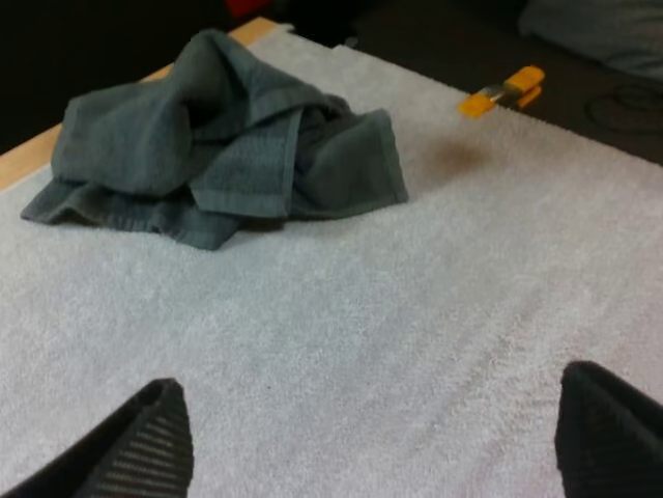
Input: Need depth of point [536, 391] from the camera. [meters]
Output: 0.437 meters.
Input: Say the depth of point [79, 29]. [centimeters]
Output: 75.2 centimeters.
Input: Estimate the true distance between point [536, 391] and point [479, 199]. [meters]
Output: 0.200 meters.
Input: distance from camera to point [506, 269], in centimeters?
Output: 51.5 centimeters.
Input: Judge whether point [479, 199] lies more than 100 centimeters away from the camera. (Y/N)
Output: N.
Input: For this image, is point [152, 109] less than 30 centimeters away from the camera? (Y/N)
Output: N.
